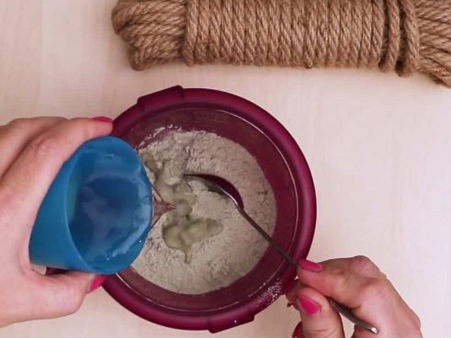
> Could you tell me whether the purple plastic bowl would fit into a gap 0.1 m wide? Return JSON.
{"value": false}
